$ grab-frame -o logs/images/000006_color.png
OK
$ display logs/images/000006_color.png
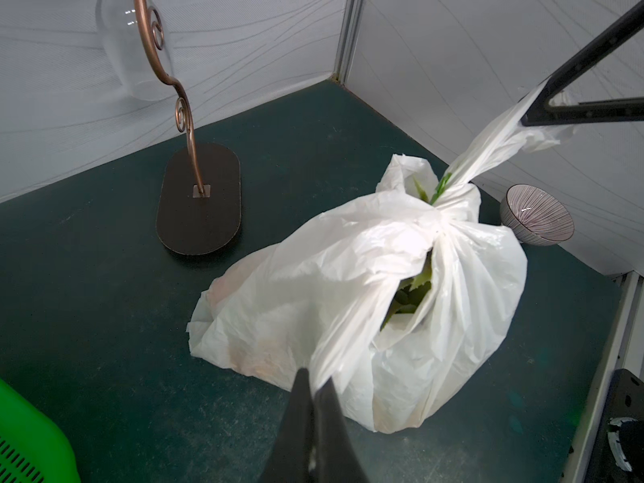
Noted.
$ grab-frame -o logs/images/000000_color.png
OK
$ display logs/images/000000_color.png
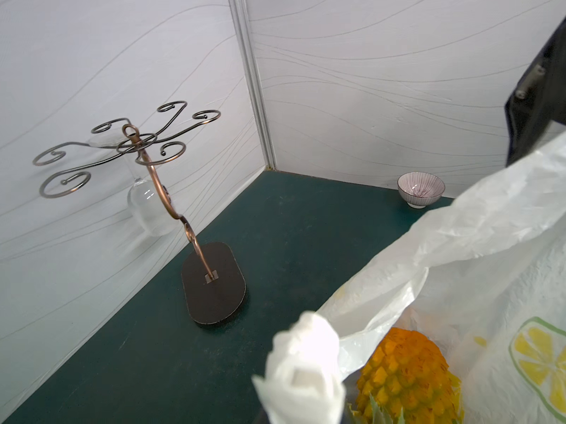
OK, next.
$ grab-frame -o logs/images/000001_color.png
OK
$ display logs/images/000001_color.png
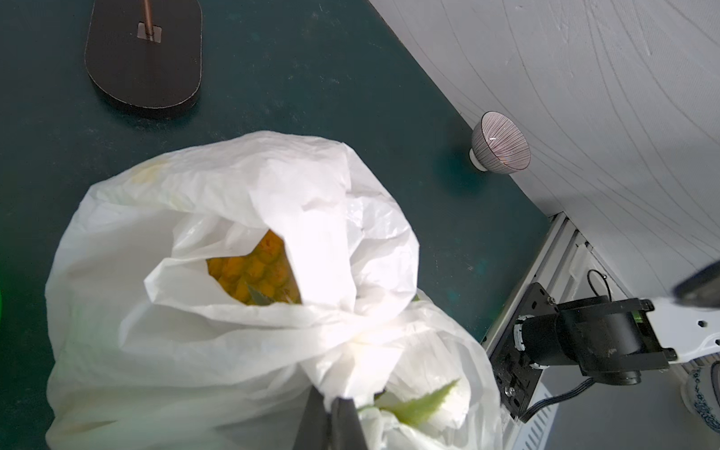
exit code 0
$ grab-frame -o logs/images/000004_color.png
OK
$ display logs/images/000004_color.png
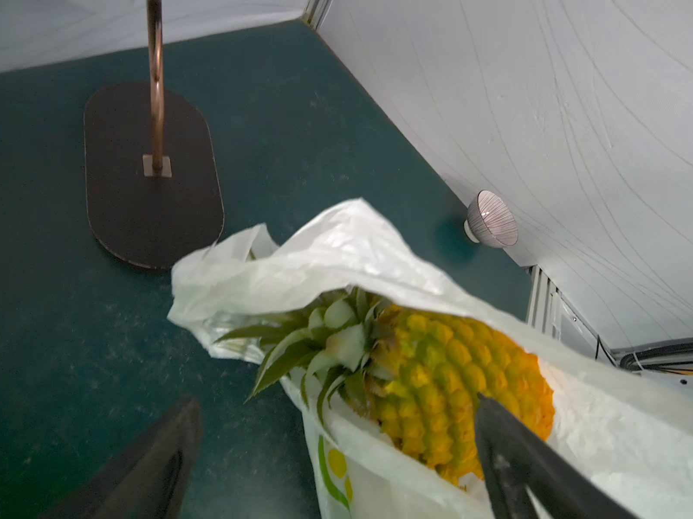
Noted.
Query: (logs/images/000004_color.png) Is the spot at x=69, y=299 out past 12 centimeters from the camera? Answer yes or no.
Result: Yes
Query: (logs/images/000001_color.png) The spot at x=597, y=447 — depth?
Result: About 46 centimeters
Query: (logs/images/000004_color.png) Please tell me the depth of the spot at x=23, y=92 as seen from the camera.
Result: About 27 centimeters
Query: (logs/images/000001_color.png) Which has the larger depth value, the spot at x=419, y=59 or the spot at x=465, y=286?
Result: The spot at x=419, y=59
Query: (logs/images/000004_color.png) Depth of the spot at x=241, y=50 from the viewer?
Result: About 44 centimeters
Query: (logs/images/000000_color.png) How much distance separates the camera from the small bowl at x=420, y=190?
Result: About 61 centimeters
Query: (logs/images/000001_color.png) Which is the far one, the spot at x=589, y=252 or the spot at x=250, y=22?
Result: The spot at x=589, y=252
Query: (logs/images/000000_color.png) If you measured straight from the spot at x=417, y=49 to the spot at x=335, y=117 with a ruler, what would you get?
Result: About 25 centimeters
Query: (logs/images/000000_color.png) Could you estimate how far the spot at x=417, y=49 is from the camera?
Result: About 52 centimeters
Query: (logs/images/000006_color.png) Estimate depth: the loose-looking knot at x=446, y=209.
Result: About 13 centimeters
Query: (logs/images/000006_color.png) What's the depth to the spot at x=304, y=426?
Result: About 7 centimeters
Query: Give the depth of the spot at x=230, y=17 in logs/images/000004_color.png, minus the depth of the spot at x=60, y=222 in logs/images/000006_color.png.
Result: 7 centimeters
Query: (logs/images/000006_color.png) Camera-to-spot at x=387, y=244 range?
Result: About 12 centimeters
